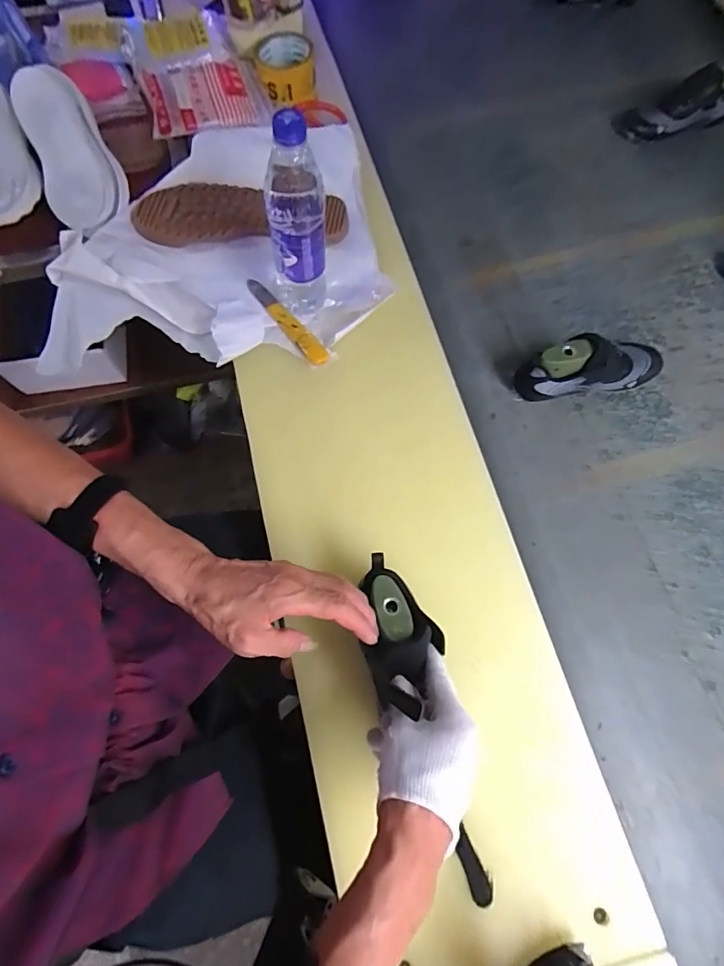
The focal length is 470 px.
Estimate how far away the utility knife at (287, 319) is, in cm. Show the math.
Edge pixels: (249, 279), (324, 364)
Actual span across the view ≈ 14.4 cm
Span in pixels = √((324 - 249)² + (364 - 279)²) = 113 px
Distance from the camera = focal length × actual span / span in pixels = 470 × 14.4 / 113 = 59.9 cm
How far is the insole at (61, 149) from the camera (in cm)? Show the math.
Edge pixels: (23, 68), (102, 226)
Actual span across the view ≈ 23.6 cm
Span in pixels = √((102 - 23)² + (226 - 68)²) = 177 px
Distance from the camera = focal length × actual span / span in pixels = 470 × 23.6 / 177 = 62.7 cm
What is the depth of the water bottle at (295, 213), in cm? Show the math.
Edge pixels: (287, 108), (304, 320)
Actual span across the view ≈ 22.9 cm
Span in pixels = √((304 - 287)² + (320 - 108)²) = 213 px
Distance from the camera = focal length × actual span / span in pixels = 470 × 22.9 / 213 = 50.5 cm
